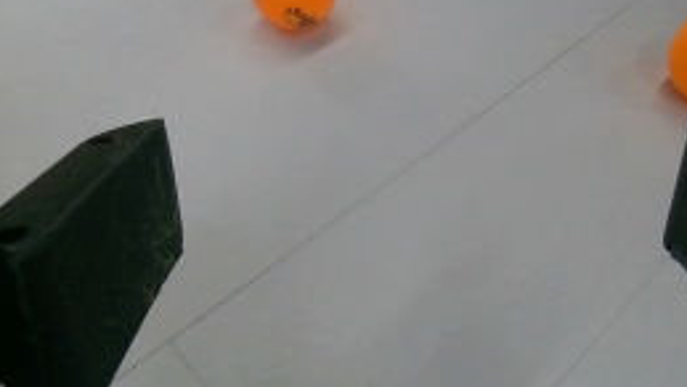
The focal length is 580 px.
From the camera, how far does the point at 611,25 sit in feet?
0.907

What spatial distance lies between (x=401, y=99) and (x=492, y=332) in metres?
0.112

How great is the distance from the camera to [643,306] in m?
0.182

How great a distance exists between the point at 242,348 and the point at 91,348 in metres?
0.111

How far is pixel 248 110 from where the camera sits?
24.8 cm

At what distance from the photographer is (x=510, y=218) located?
207mm

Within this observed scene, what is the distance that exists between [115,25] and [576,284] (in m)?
0.243

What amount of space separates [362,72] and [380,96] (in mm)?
18

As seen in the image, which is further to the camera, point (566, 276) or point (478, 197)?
point (478, 197)

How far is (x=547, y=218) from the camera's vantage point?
20.6 centimetres

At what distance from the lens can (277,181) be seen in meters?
0.222

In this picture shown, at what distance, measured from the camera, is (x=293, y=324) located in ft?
0.606

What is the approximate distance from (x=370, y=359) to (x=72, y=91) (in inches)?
7.04

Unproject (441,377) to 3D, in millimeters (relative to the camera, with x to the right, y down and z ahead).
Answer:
(30, 56, 171)

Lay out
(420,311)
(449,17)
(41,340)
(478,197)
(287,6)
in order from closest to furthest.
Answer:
(41,340) < (420,311) < (478,197) < (287,6) < (449,17)

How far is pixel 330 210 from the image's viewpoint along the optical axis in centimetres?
21.3

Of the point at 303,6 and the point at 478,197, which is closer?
the point at 478,197

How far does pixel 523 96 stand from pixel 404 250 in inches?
3.80

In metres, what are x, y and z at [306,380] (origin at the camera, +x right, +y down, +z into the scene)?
(-0.011, 0.056, 0.173)

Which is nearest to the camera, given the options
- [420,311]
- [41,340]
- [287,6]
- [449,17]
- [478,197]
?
[41,340]

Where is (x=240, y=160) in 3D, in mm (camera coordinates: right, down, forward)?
(-40, -13, 230)

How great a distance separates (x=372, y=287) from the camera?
7.56 inches

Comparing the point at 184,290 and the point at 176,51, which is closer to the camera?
the point at 184,290
